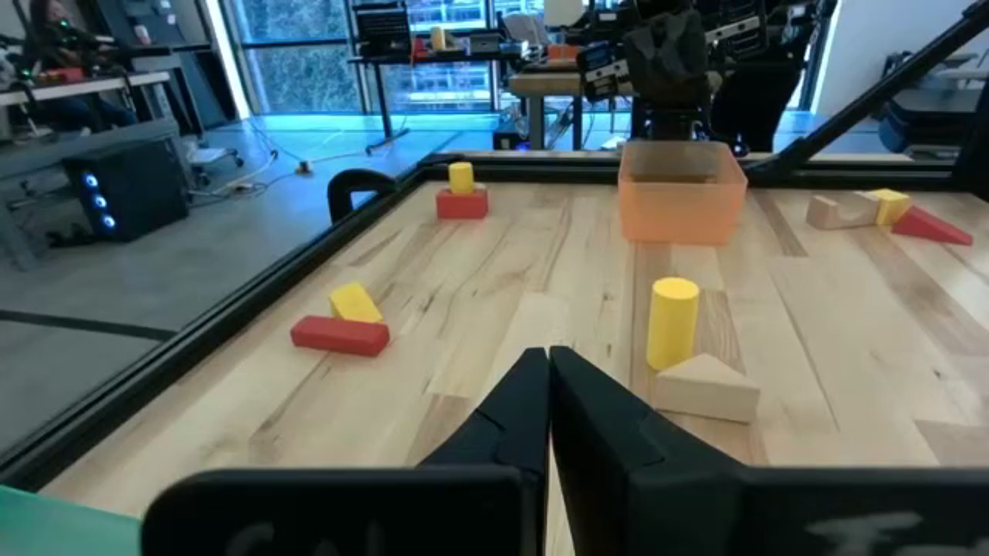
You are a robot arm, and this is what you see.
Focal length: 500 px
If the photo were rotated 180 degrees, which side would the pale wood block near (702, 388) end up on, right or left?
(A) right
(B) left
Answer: B
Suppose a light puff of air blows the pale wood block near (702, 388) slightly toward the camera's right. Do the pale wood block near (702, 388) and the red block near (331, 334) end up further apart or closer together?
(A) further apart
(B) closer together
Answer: A
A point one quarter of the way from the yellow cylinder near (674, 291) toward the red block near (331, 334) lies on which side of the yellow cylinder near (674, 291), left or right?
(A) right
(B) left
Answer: B
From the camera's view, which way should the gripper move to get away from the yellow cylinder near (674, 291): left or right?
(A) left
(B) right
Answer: A
